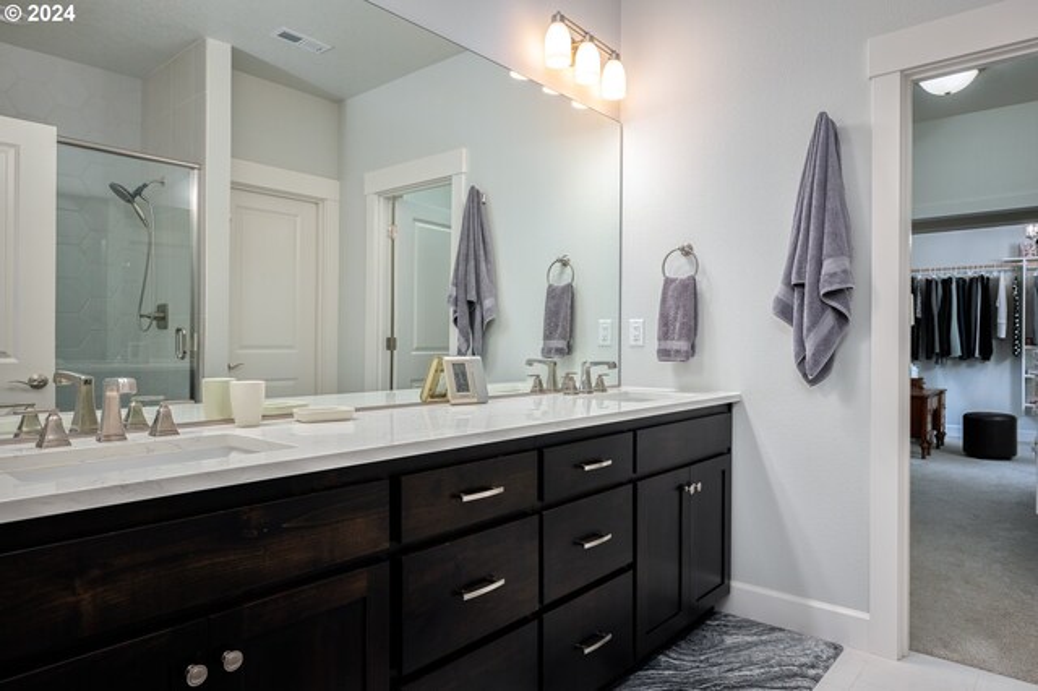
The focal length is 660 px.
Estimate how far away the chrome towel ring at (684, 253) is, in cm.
266.0
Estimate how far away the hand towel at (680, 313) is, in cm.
262.9
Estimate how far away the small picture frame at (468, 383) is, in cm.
214.3
